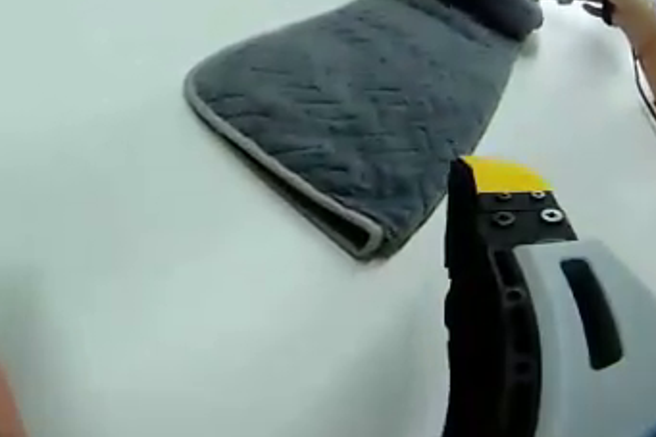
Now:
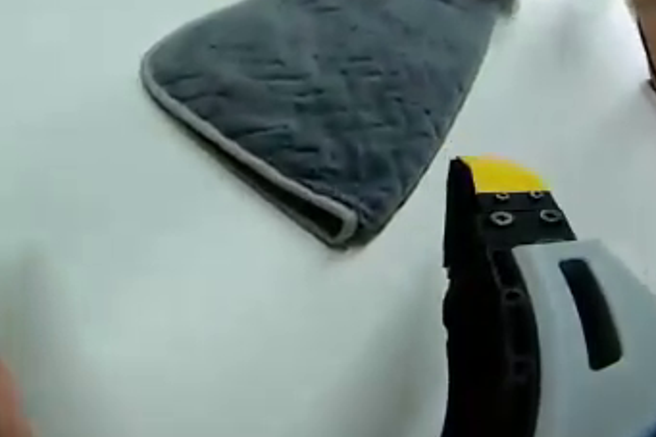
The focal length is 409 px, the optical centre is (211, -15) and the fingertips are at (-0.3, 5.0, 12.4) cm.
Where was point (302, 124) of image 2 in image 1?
[336, 145]
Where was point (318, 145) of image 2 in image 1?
[349, 166]
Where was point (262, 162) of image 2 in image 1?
[299, 178]
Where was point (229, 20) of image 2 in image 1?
[269, 45]
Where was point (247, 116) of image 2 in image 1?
[285, 136]
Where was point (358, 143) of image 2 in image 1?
[385, 165]
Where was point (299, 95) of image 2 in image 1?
[333, 119]
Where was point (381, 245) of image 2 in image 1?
[402, 258]
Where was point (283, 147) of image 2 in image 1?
[318, 165]
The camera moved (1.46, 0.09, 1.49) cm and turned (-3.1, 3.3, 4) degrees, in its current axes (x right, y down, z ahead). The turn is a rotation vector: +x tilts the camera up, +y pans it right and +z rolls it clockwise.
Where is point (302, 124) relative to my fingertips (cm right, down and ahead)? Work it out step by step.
Same point in image 1: (336, 145)
Lens distortion: too large to triangulate
Depth ≈ 19.0 cm
Right of the camera ≈ 4.5 cm
Down from the camera ≈ 6.8 cm
Offset = (right, down, depth) - fingertips = (4.5, 6.8, 19.0) - (-0.3, 5.0, 12.4) = (4.8, 1.8, 6.6) cm
Between the fingers? no
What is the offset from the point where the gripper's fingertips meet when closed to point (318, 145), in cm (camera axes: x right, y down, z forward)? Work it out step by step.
Same point in image 1: (349, 166)
Lens distortion: too large to triangulate
Depth ≈ 17.7 cm
Right of the camera ≈ 5.0 cm
Down from the camera ≈ 7.5 cm
Offset = (right, down, depth) - fingertips = (5.0, 7.5, 17.7) - (-0.3, 5.0, 12.4) = (5.3, 2.5, 5.3) cm
Between the fingers? no
